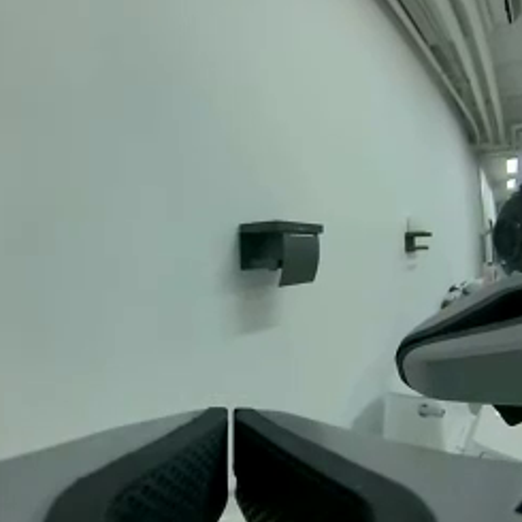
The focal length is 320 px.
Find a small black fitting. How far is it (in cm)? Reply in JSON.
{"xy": [280, 248], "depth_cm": 62.0}
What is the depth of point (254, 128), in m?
0.722
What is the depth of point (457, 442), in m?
0.793
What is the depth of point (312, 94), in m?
0.901
